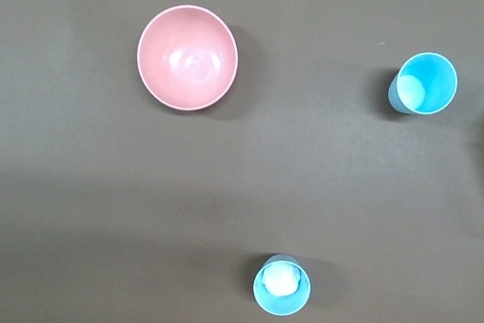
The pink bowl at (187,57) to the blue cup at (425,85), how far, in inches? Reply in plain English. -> I get 13.3 inches.
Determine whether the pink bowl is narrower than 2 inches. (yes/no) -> No
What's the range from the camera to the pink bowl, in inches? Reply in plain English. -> Close to 21.7 inches.
